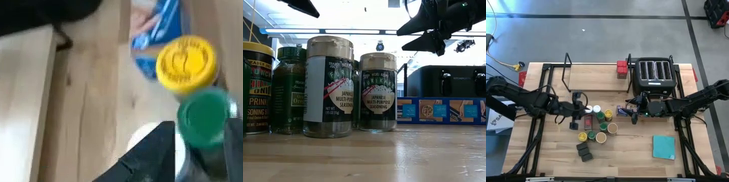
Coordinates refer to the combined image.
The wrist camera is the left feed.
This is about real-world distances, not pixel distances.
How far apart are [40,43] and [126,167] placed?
14.72 inches

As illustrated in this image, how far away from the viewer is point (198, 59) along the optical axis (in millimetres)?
246

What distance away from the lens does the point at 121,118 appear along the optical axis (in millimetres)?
381

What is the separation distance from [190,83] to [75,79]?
8.76 inches

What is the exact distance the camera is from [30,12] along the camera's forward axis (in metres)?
0.46

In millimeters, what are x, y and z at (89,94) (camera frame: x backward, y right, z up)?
(-414, -38, -4)

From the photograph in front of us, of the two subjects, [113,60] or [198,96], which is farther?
[113,60]

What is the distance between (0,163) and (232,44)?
0.942 ft

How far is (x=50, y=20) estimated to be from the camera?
468mm

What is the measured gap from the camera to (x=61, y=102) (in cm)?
42.7

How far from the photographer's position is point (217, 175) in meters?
0.28

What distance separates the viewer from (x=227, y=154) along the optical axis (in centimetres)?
9.6

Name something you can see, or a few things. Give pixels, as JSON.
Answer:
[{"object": "white-lidded jar", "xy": [179, 156]}]

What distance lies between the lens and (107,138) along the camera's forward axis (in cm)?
37.7

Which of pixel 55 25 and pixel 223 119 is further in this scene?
pixel 55 25

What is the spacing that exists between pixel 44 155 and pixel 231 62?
245 mm

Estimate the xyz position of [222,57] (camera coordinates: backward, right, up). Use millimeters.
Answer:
(-358, 116, 38)
